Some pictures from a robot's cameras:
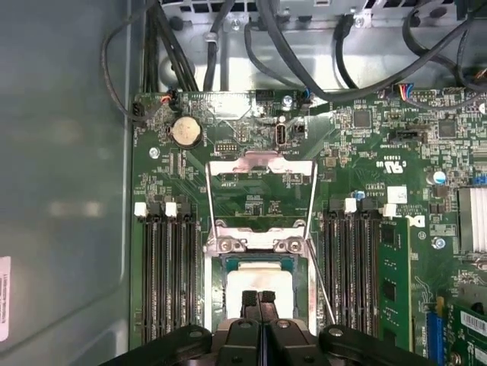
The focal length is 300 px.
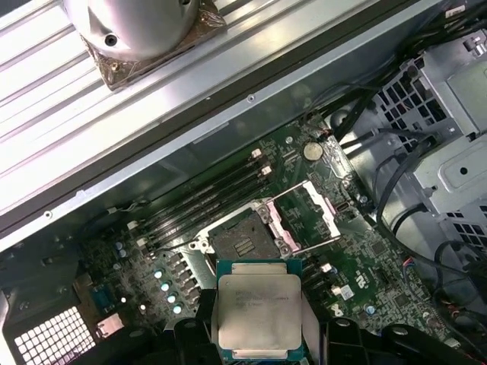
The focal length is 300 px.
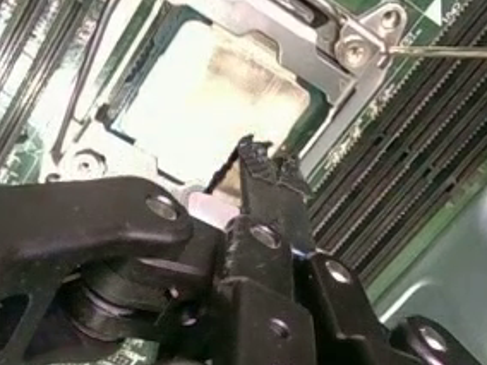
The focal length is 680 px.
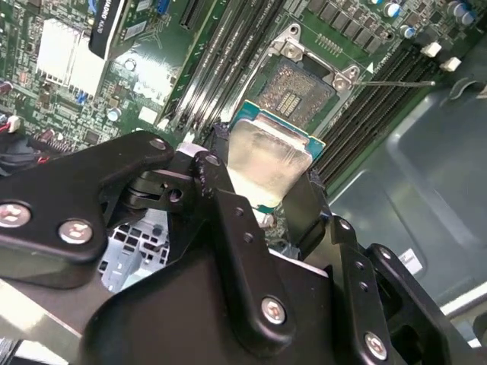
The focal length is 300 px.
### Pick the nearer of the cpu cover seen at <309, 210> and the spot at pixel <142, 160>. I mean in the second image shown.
spot at pixel <142, 160>

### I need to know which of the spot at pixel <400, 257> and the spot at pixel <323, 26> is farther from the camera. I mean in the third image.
spot at pixel <400, 257>

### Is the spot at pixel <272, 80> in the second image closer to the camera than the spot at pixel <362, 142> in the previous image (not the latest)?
Yes

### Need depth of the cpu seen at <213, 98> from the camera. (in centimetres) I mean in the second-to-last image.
19.3

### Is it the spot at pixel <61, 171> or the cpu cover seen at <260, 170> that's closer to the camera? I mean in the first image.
spot at pixel <61, 171>

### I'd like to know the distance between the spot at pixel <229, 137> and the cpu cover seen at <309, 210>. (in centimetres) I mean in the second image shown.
12.2

